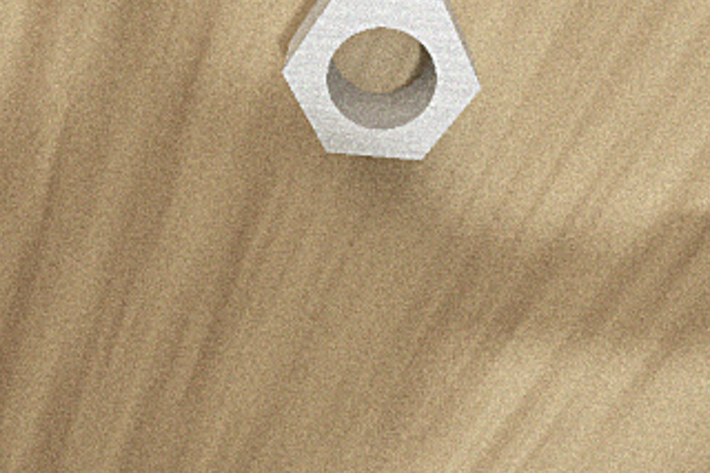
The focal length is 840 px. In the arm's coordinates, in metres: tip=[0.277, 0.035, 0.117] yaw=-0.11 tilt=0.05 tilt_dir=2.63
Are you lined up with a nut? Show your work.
Nut: at (400, 109)
Where the gripper would land: (400, 200)
Gap right in the image ≈ -0.001 m
Gap up in the image ≈ 0.021 m
Image right, in the arm's axes = (cos(yaw), sin(yaw)) = (cos(-0.11), sin(-0.11)) = (0.994, -0.110)
Image up, in the arm's axes = (-sin(yaw), cos(yaw)) = (0.110, 0.994)
Move = gap right × image right + gap up × image up = -0.001 × (0.994, -0.110) + 0.021 × (0.110, 0.994) = (0.001, 0.021) m
Goal = tip + move = (0.277, 0.035) + (0.001, 0.021) = (0.278, 0.056) m
Length of the move = √(0.001² + 0.021²) = 0.021 m
Lined up (within 0.02 m)? 0.021 ≥ 0.02, so no
